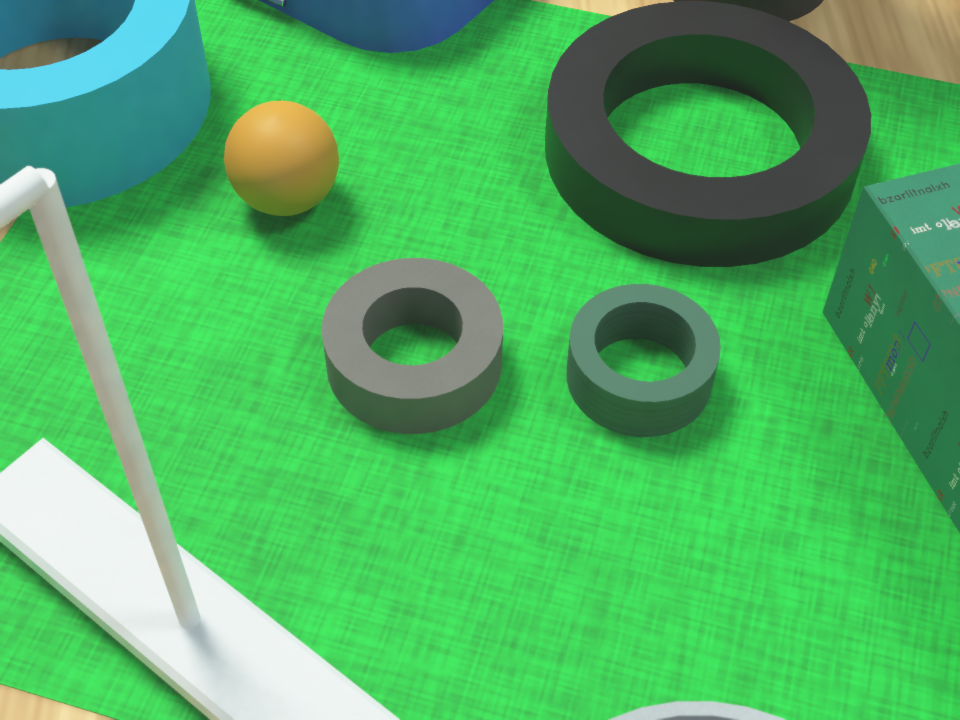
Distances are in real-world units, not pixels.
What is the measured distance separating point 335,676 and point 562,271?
171mm

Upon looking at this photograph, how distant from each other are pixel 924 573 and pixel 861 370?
74 mm

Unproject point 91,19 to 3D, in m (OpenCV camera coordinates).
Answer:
(-0.153, -0.134, 0.539)

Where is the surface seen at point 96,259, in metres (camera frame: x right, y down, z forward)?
(-0.133, -0.035, 0.475)

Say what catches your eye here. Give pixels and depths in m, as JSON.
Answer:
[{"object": "ball", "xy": [281, 158], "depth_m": 0.458}]

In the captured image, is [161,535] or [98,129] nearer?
[161,535]

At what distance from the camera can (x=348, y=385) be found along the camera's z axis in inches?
16.68

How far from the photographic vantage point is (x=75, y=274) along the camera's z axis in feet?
0.854

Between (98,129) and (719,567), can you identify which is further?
(98,129)

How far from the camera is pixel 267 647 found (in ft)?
1.225

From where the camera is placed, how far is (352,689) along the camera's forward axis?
0.366 metres

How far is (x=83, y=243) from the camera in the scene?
1.574 feet

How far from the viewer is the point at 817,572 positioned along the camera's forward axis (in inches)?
15.85

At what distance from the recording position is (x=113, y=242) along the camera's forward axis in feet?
1.575

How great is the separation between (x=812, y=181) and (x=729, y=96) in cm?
7.6

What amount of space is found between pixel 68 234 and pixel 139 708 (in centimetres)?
17.1

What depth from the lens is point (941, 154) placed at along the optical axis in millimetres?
511

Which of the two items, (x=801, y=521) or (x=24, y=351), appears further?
(x=24, y=351)
